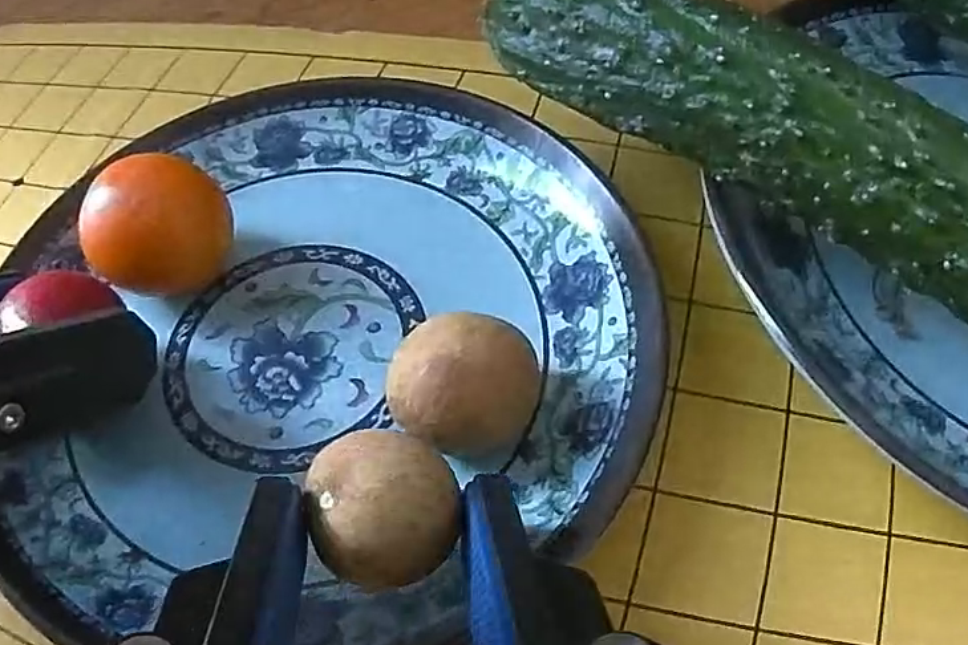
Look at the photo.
In the photo, is the small brown fruit at column 383, row 508 right or left of the cucumber?
a: right
b: left
b
Is the small brown fruit at column 383, row 508 under 10 mm wide?
a: No
b: Yes
a
To get to the cucumber, what vertical direction in the photo does the small brown fruit at column 383, row 508 need to move in?
a: up
b: down
a
